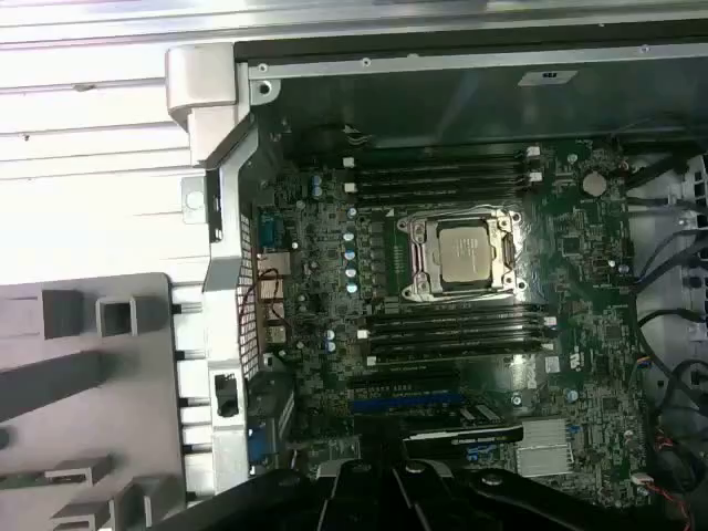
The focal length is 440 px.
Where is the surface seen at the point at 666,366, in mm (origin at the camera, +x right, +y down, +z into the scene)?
(261, 80, 361)

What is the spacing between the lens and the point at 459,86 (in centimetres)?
25.3

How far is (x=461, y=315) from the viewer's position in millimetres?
357

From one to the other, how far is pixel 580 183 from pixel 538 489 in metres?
0.320

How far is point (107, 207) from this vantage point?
373mm

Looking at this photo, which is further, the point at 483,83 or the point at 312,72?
the point at 483,83

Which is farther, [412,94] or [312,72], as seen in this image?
[412,94]

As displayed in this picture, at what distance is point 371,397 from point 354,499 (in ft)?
0.859

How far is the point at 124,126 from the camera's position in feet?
1.232

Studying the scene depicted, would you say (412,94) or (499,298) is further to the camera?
(499,298)

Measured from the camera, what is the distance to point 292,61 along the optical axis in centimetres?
21.2

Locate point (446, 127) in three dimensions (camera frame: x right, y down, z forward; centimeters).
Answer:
(6.9, -10.7, 32.6)

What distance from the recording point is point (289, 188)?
360 millimetres

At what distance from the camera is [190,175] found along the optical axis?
37.5 centimetres

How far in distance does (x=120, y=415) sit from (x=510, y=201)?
369 millimetres

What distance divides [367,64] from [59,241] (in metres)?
0.314

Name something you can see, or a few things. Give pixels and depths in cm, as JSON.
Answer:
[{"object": "grey moulded fixture", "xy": [139, 441], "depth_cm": 36.0}, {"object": "thin greenish strip", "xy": [18, 481], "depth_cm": 35.0}]

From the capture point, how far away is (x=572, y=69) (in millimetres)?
236
